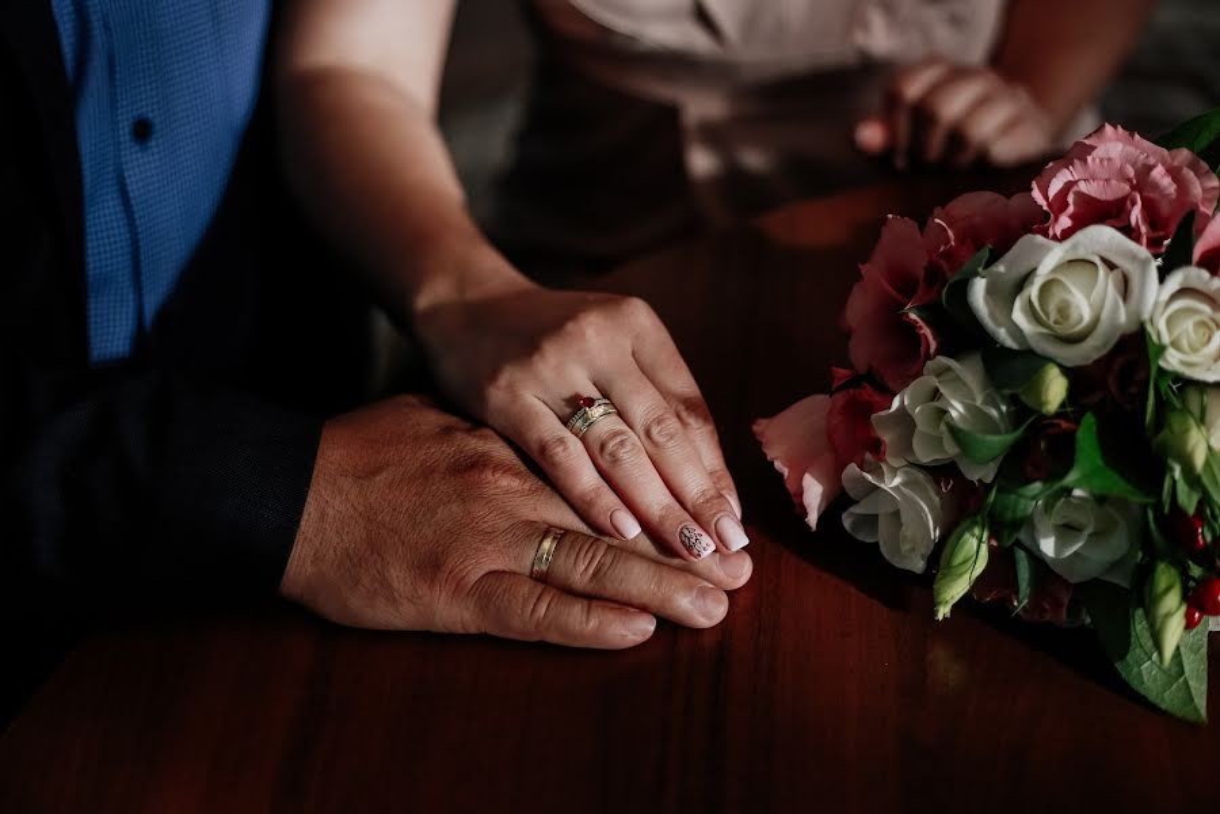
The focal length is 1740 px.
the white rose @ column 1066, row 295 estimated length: 65 millimetres
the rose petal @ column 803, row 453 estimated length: 50 millimetres
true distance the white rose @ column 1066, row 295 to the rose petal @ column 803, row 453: 150 millimetres
